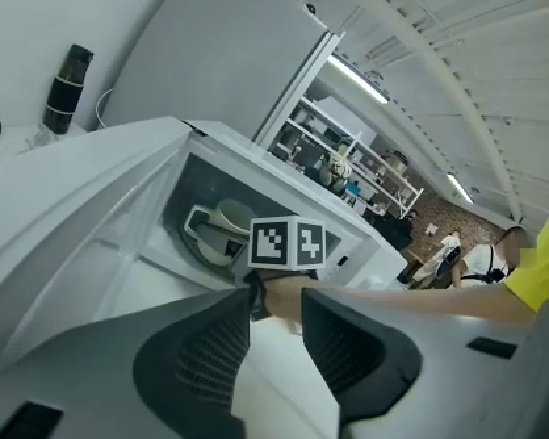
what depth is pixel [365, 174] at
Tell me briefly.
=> It's roughly 3571 millimeters from the lens.
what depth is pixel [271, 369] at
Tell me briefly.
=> It's roughly 304 millimeters from the lens.
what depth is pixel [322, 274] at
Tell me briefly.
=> It's roughly 363 millimeters from the lens.
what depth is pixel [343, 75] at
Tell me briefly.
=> It's roughly 3072 millimeters from the lens.
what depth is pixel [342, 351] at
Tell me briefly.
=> It's roughly 82 millimeters from the lens.
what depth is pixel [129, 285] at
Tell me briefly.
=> It's roughly 274 millimeters from the lens.
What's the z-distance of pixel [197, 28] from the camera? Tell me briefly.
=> About 421 millimeters.
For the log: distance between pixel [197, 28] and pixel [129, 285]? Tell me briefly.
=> Best guess: 699 millimeters.
